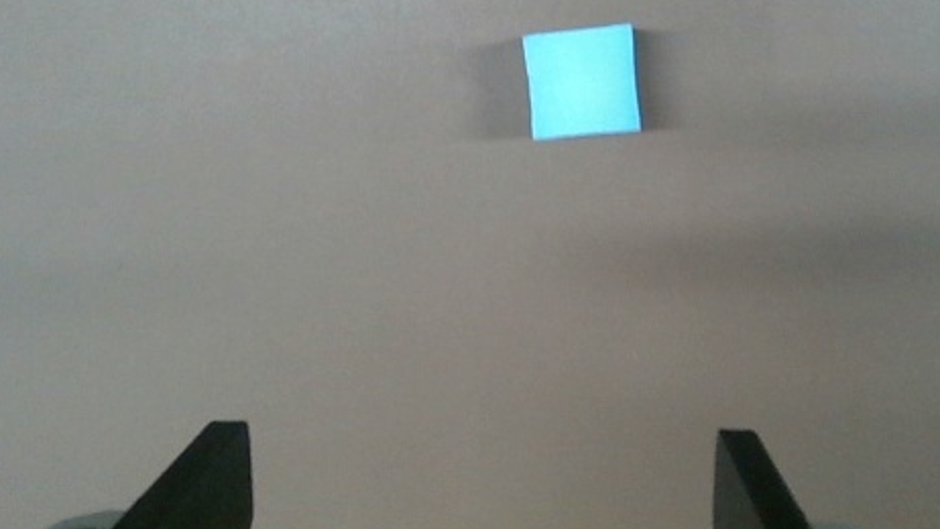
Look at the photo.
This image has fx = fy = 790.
Only counting the approach direction, the light sky-blue block is forward of the fingertip plane by 29 cm.
To center on the light sky-blue block, the arm must translate right.
In the eye-in-hand camera, the up/down gap between the gripper's aim and the light sky-blue block is 9 cm up.
